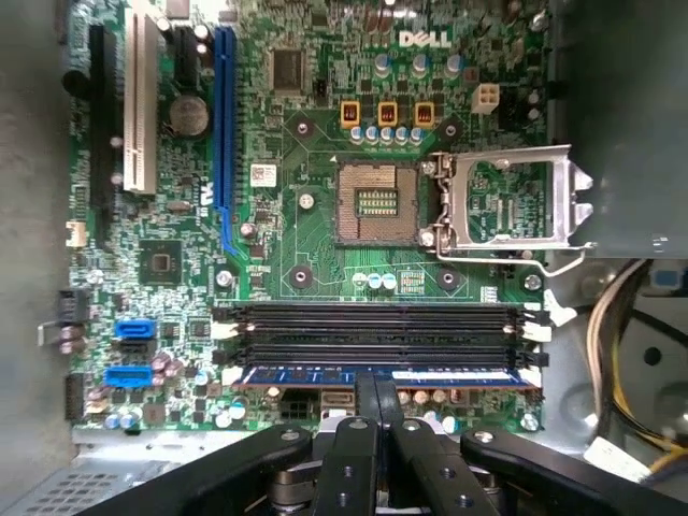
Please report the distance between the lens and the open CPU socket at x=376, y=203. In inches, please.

8.4 in

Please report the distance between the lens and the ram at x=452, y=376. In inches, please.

7.7 in

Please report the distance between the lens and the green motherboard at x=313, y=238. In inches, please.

8.5 in

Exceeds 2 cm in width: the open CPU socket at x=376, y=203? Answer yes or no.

yes

